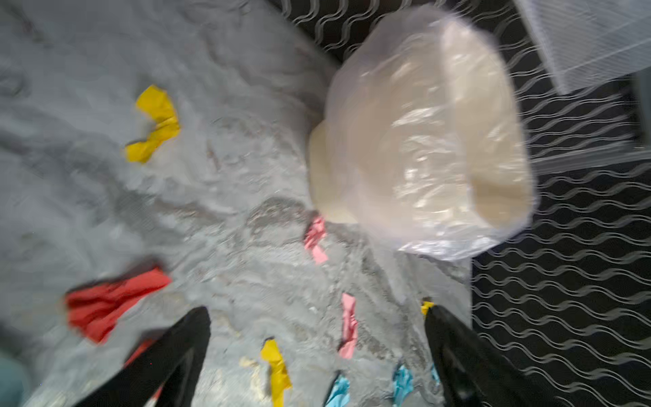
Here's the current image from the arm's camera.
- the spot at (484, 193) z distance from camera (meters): 0.328
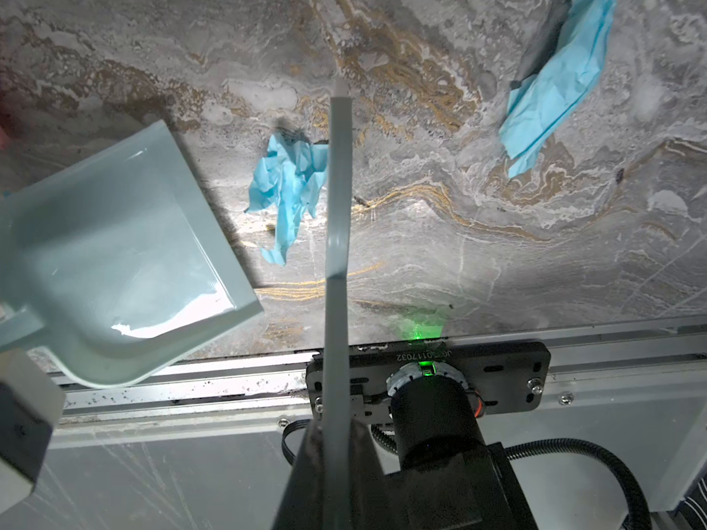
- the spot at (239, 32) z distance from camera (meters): 0.170
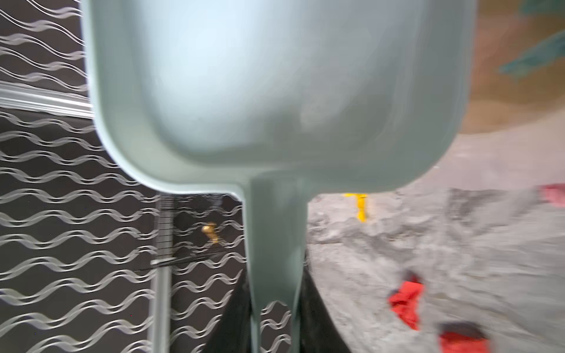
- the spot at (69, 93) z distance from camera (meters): 0.465
